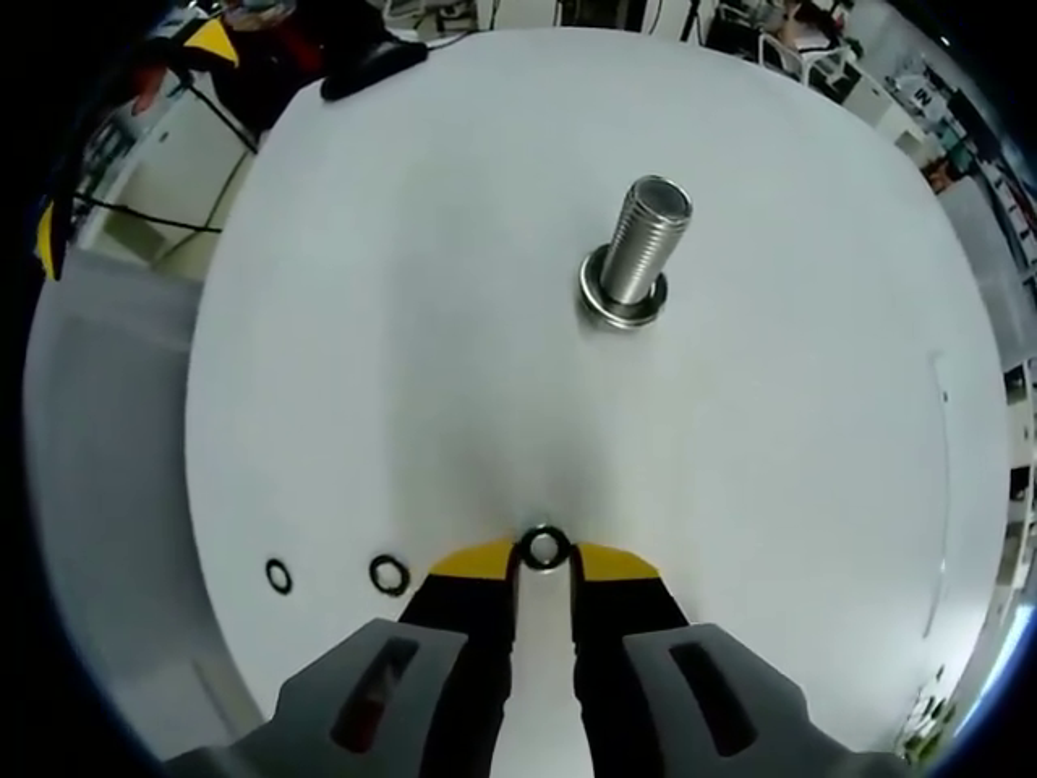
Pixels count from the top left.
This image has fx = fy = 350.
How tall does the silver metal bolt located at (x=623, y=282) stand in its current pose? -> I'd say 6.6cm.
